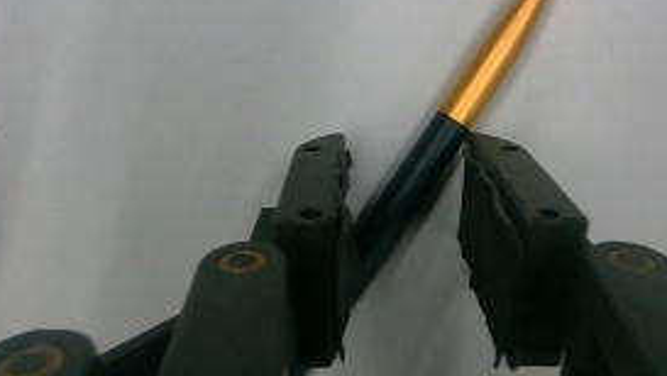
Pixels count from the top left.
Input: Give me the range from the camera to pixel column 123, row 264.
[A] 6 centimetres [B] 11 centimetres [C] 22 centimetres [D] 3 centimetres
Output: [B]
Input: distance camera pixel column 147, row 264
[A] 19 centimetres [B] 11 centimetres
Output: [B]
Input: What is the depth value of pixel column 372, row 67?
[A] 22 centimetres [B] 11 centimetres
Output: [B]
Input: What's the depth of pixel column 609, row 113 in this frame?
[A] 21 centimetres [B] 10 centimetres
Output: [B]
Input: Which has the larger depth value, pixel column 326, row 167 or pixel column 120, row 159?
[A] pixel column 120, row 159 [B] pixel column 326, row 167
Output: [A]
